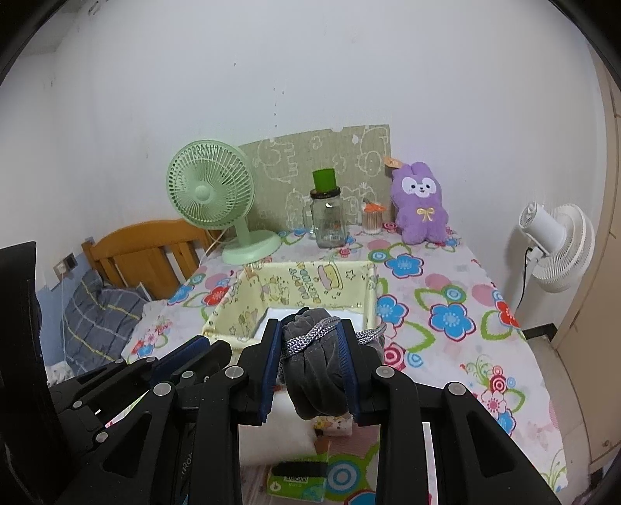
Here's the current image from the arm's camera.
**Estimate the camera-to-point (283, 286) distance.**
Approx. 379 millimetres.

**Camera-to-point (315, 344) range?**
Approx. 115 millimetres.

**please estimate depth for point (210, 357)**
Approx. 133 millimetres.

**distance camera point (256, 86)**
Approx. 511 millimetres.

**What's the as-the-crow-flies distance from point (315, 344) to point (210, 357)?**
Approx. 69 millimetres.

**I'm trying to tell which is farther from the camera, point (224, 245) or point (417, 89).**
Point (224, 245).

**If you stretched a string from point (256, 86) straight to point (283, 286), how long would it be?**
Approx. 551 millimetres.

